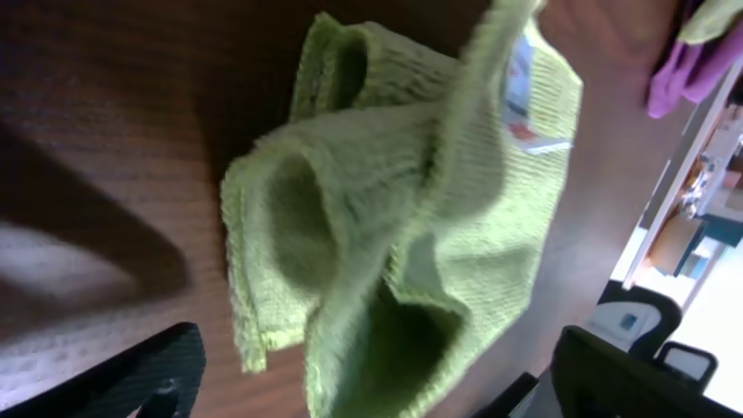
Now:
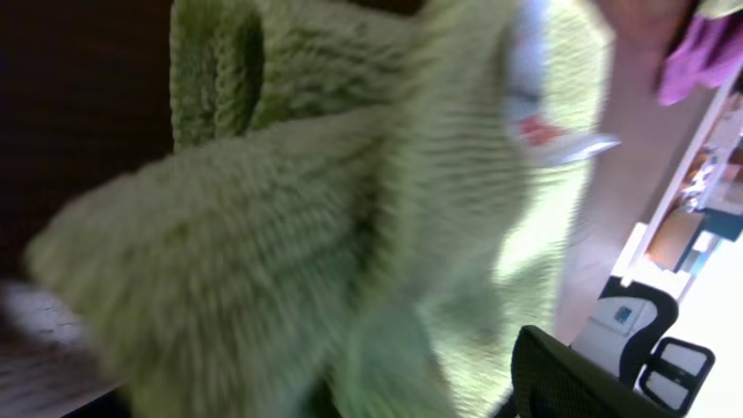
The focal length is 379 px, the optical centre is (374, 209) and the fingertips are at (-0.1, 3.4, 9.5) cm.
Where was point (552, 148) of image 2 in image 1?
[529, 142]
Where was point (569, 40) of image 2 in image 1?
[550, 76]
